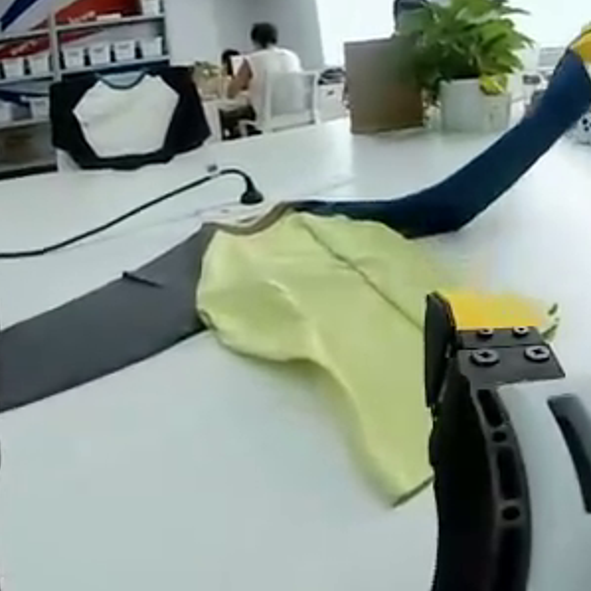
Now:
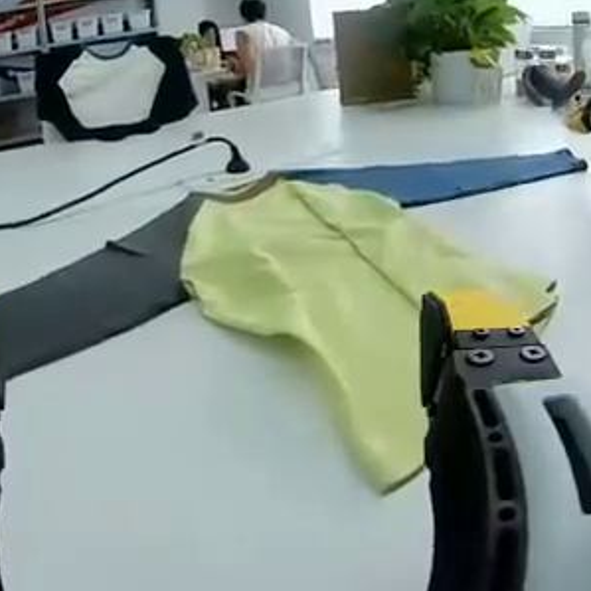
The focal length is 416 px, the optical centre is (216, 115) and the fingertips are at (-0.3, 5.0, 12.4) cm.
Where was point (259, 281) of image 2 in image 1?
[273, 310]
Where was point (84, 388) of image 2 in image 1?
[103, 413]
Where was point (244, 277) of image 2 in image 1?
[258, 306]
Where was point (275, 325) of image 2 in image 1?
[289, 350]
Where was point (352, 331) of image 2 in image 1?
[363, 354]
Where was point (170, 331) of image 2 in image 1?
[187, 359]
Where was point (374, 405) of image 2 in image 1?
[384, 424]
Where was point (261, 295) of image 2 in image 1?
[275, 323]
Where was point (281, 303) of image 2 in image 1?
[295, 330]
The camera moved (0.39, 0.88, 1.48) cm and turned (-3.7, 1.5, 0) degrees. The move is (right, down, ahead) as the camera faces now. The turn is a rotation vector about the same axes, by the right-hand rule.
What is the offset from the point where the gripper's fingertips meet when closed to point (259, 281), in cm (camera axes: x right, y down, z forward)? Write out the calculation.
In image 1: (273, 310)
Lens distortion: too large to triangulate
Estimated depth: about 31.4 cm
Right of the camera: about 3.5 cm
Down from the camera: about 13.3 cm
From the fingertips = (right, down, depth) - fingertips = (3.5, 13.3, 31.4) - (-0.3, 5.0, 12.4) = (3.8, 8.3, 19.0) cm
Would the fingertips close on that exact spot? no
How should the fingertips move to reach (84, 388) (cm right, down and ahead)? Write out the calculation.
In image 1: (103, 413)
Lens distortion: too large to triangulate
Estimated depth: about 21.6 cm
Right of the camera: about -8.5 cm
Down from the camera: about 17.6 cm
From the fingertips = (right, down, depth) - fingertips = (-8.5, 17.6, 21.6) - (-0.3, 5.0, 12.4) = (-8.2, 12.6, 9.2) cm
Would the fingertips close on that exact spot? no
